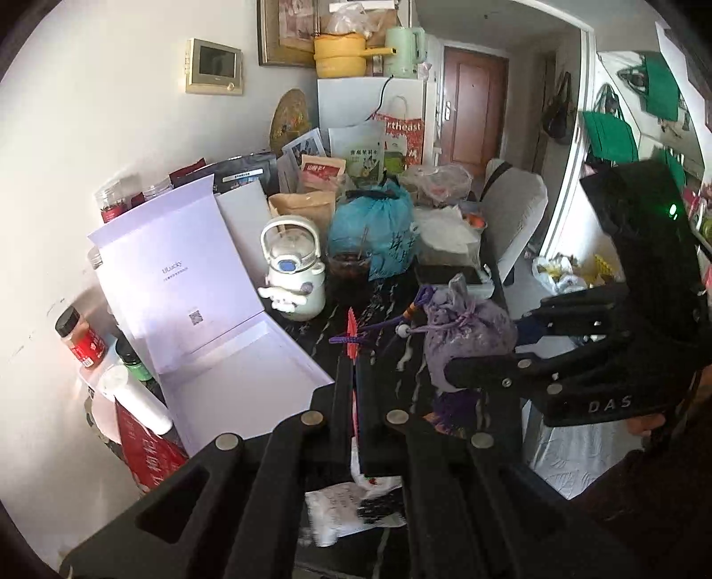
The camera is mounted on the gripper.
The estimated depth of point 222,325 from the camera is 50 cm.
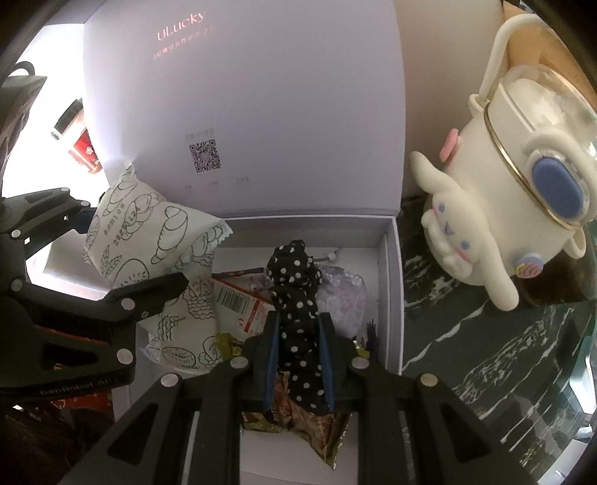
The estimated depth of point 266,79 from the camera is 9 cm.
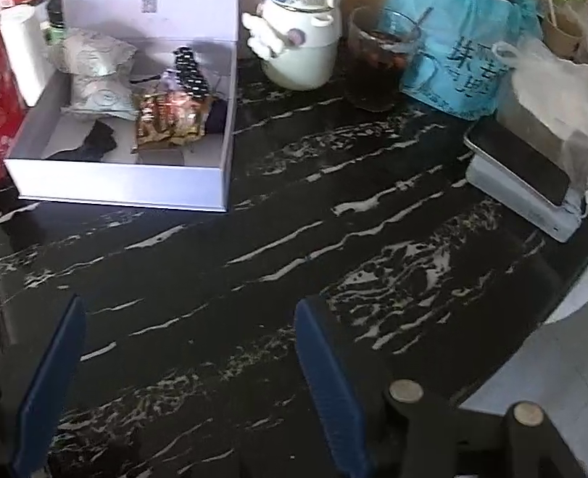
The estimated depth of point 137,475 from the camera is 24 cm.
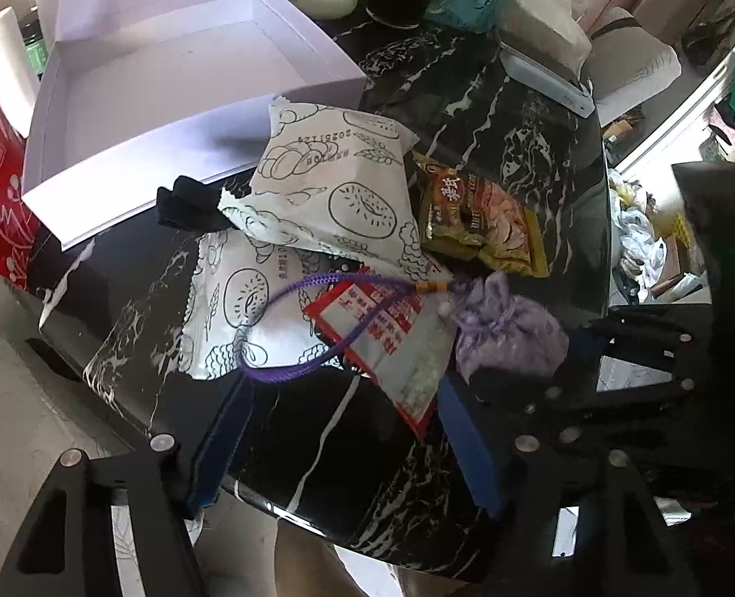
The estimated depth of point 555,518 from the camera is 5 cm.
